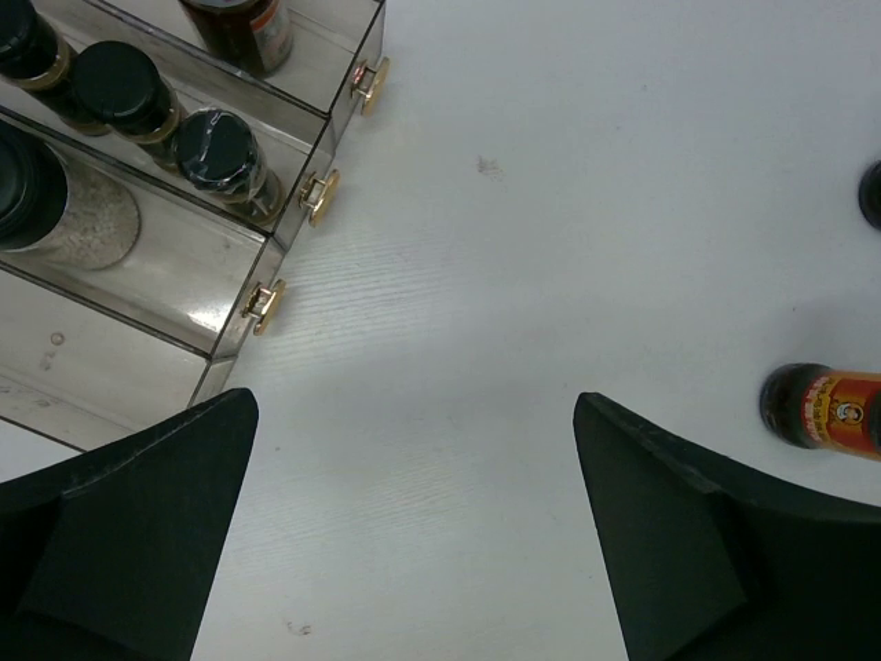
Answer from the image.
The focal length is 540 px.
Quick sanity check: is the black-capped jar located at <222, 159> closer than 37 centimetres to the end effector tips?

Yes.

Need the left-right offset of the black-capped condiment bottle located at <37, 55> wrt the fingertips.

Roughly 19.6 centimetres left.

Give the along-axis distance from the fingertip plane to the black-capped condiment bottle located at <37, 55>.

About 19.9 centimetres.

